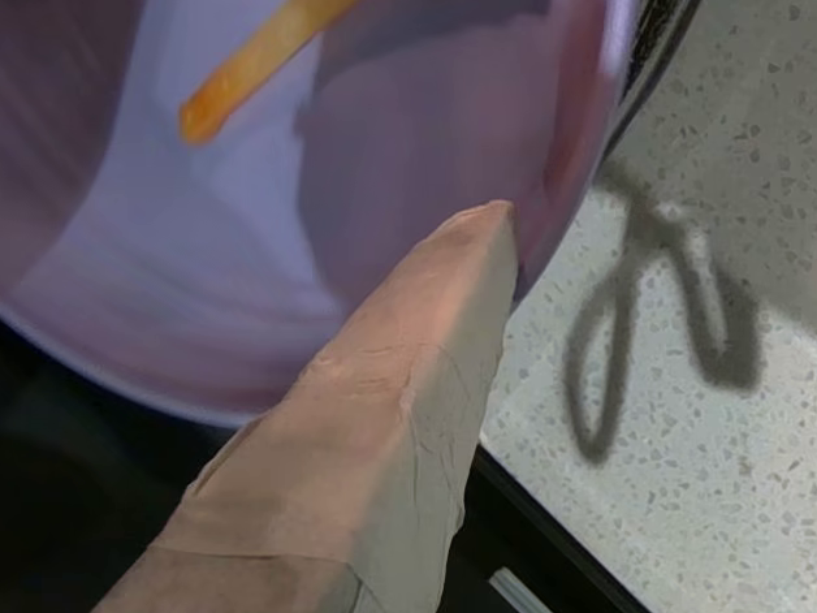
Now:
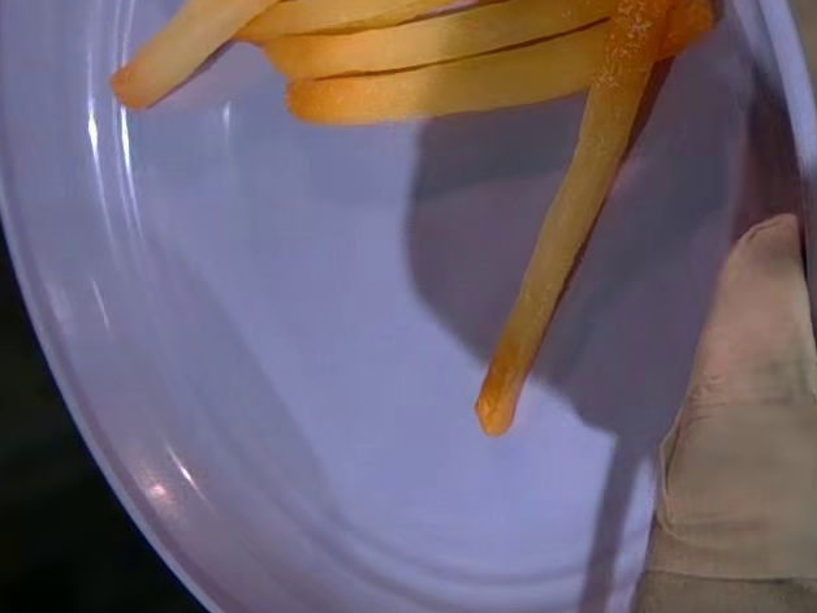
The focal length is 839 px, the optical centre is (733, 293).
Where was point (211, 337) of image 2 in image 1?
hidden
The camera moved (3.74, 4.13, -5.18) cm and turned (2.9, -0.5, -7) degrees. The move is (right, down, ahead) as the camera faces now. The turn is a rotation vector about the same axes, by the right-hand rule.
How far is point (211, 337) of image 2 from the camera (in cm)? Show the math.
Same point in image 1: hidden, so can't triangulate
Depth ~ 20.0 cm
